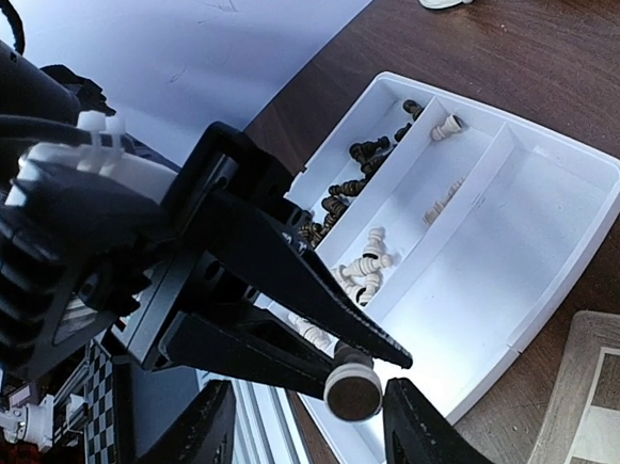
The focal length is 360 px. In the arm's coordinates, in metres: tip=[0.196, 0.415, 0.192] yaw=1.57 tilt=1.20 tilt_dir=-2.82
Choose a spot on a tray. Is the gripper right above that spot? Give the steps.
Tray: at (554, 229)
Where the gripper would land: (308, 399)
Gap right in the image ≈ 0.086 m
Gap up in the image ≈ 0.103 m
Image right, in the arm's axes = (cos(yaw), sin(yaw)) = (cos(1.57), sin(1.57)) = (0.001, 1.000)
Image up, in the arm's axes = (-sin(yaw), cos(yaw)) = (-1.000, 0.001)
Move = gap right · image right + gap up · image up = 0.086 · (0.001, 1.000) + 0.103 · (-1.000, 0.001) = (-0.103, 0.086) m
Target = tip + move = (0.196, 0.415) + (-0.103, 0.086) = (0.093, 0.501) m
Length of the move = √((-0.103)² + 0.086²) = 0.134 m
Lined up (within 0.02 m)? 0.134 ≥ 0.02, so no
